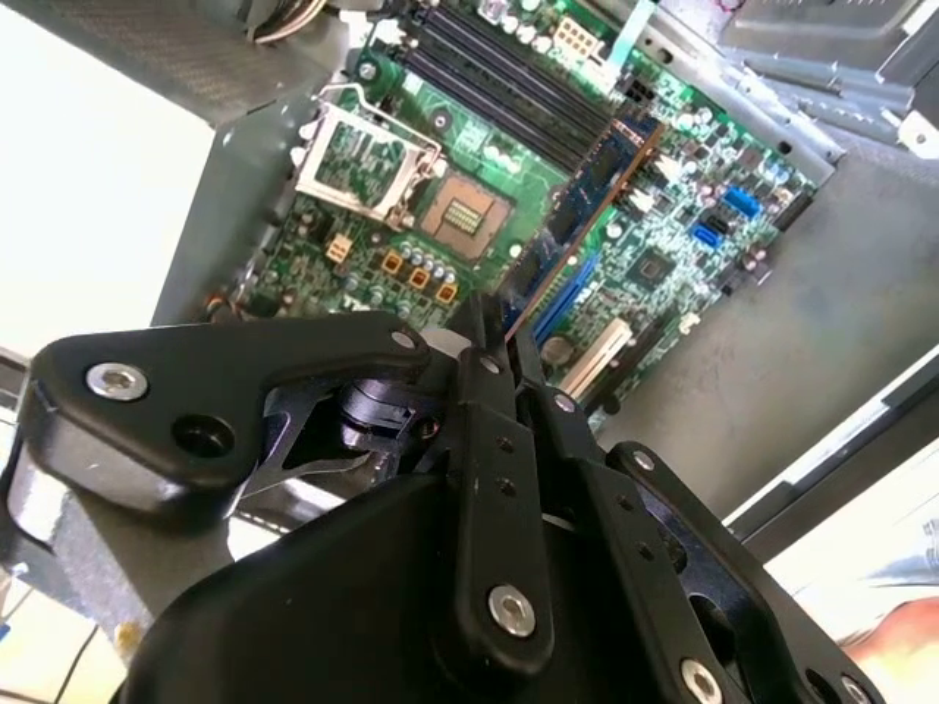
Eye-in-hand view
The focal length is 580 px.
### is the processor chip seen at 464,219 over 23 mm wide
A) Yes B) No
A

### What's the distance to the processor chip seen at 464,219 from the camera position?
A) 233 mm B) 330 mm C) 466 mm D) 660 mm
B

